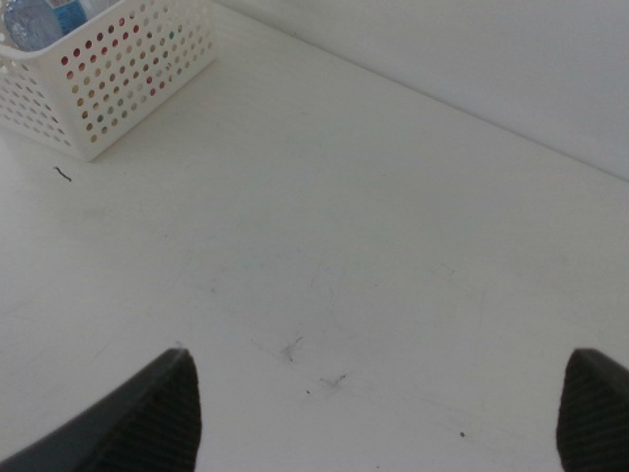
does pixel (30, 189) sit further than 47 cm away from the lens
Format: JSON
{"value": true}
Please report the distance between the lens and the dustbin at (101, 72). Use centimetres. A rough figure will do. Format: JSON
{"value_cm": 60}
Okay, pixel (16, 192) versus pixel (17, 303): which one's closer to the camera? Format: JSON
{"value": "pixel (17, 303)"}
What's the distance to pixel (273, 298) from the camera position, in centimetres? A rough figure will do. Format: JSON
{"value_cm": 52}
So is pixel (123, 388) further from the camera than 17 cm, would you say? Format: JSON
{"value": false}
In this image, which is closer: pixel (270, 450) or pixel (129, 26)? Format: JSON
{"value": "pixel (270, 450)"}
